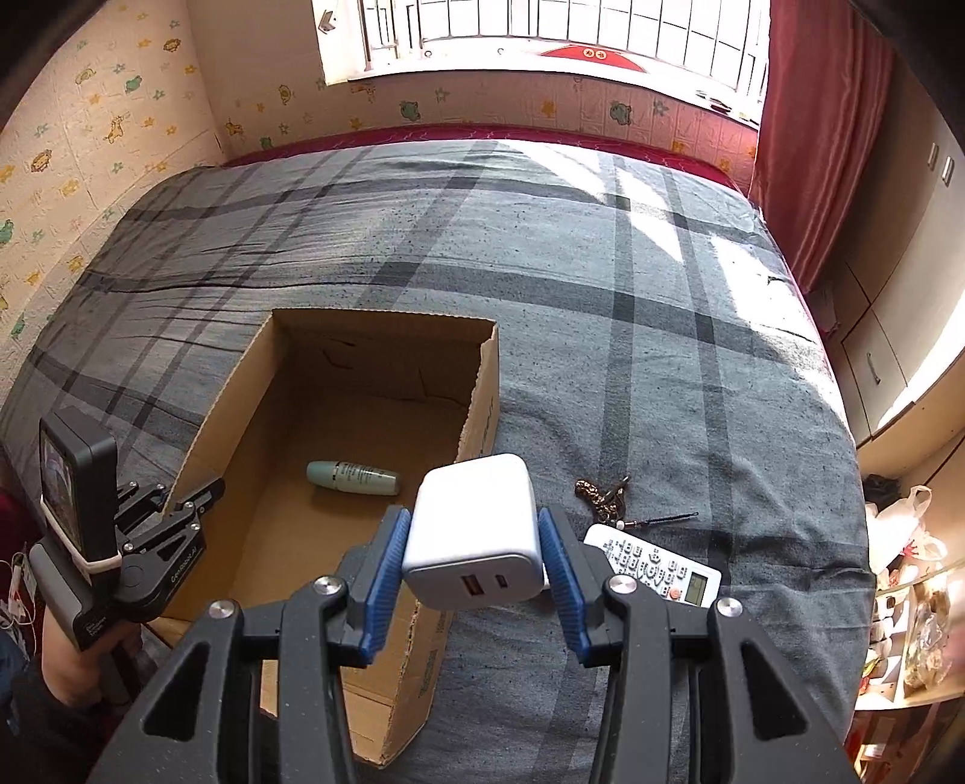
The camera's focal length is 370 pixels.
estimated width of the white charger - 40 mm
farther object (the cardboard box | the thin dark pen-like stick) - the thin dark pen-like stick
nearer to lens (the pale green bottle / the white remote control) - the white remote control
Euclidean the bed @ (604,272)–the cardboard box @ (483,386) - 335 mm
